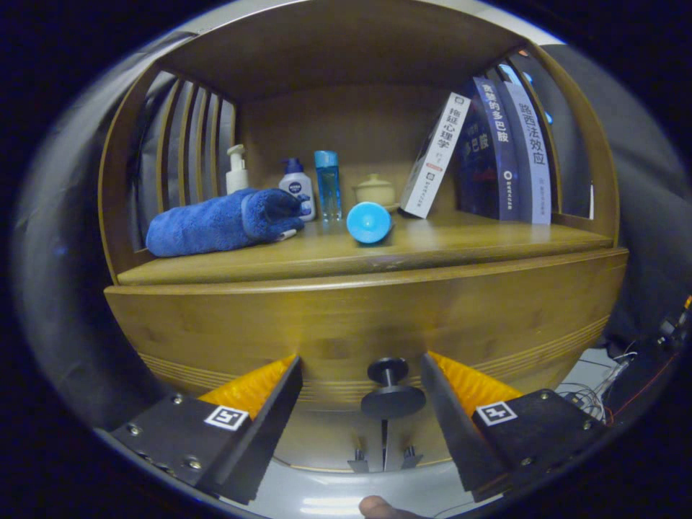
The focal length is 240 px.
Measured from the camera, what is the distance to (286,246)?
202mm

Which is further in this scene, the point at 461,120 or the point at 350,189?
the point at 350,189

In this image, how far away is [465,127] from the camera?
0.299 m

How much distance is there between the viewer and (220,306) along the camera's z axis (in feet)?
0.431

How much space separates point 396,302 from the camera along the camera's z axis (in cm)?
12.4

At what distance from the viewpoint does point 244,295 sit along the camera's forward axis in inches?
5.03

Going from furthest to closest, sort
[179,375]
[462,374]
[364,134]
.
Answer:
[364,134], [179,375], [462,374]

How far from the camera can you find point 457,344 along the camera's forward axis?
0.425ft

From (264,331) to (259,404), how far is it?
0.058 m

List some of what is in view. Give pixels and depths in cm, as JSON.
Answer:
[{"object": "pump bottle", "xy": [236, 170], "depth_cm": 36.5}, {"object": "small lidded pot", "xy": [375, 190], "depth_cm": 36.0}, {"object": "white bottle", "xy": [297, 189], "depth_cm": 40.1}, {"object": "dark round knob", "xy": [392, 395], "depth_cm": 10.4}, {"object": "countertop", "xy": [473, 241], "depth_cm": 15.2}, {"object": "rolled blue towel", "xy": [217, 223], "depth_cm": 19.6}]

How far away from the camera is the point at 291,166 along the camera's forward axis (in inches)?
15.50

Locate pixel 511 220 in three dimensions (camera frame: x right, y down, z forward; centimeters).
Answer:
(21.6, -6.1, 25.2)

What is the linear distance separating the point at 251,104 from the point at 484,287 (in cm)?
60.3

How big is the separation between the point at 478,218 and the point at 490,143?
4.94 inches

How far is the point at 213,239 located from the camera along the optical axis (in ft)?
0.669

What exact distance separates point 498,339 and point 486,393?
66 mm

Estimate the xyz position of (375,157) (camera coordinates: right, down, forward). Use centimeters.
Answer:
(5.8, -24.1, 44.2)

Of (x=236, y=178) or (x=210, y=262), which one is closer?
(x=210, y=262)
